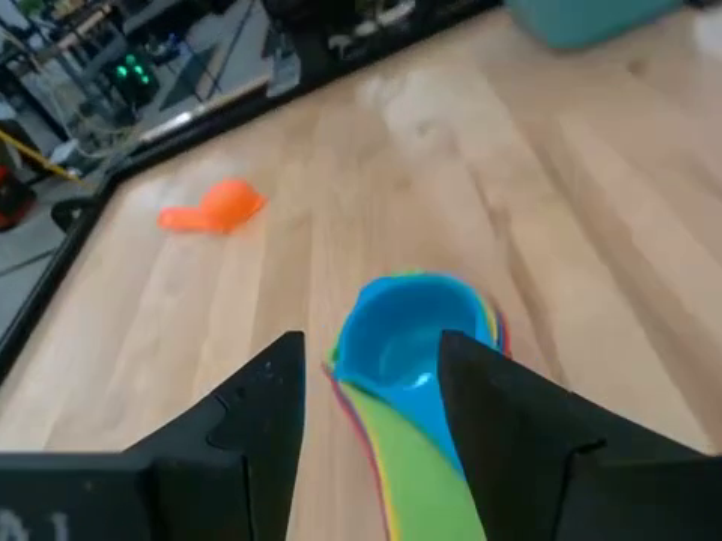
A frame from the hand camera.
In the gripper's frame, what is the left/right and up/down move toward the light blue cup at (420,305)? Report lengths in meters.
Aligning the claw with the light blue cup at (420,305) in gripper coordinates takes 0.037 meters to the right and 0.041 meters down.
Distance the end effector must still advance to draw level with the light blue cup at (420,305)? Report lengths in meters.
Still 0.124 meters.
